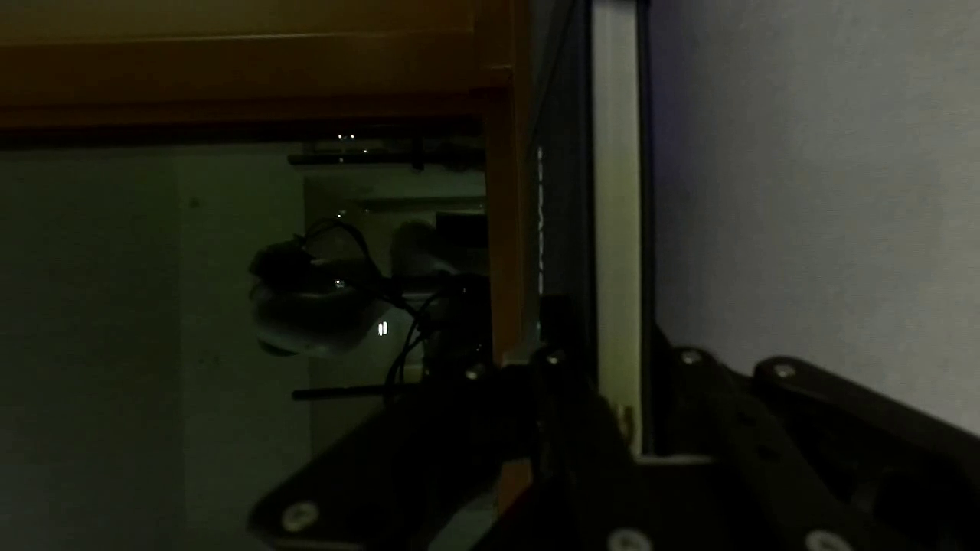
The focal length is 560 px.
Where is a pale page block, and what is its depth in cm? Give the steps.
Position in the image: (618, 190)
Opposite edges: (595, 228), (641, 227)
Apparent size = √((641 − 595)² + (228 − 227)²) = 46 px
Physical size ≈ 1.0 cm
Depth = focal length × physical size ÷ apparent size = 560 × 1.0 ÷ 46 = 12.2 cm
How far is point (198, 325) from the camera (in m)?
3.812
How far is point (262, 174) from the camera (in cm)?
395.2
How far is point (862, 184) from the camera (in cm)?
20.8
